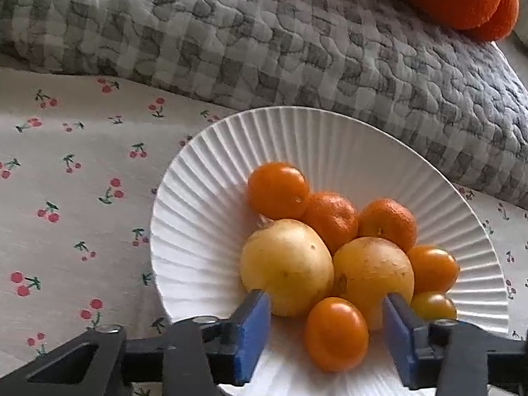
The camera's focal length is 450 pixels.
Does the orange tomato @ (335, 332) come in wider than 0.69 inches? Write 1 for yes and 0 for no.
1
Relative to where the orange tomato @ (335, 332) is in the frame, is the cherry-print cloth @ (9, 220) up or down?
up
Imagine someone sliding the orange tomato @ (335, 332) over to the cherry-print cloth @ (9, 220). Right or left, in the image?
left
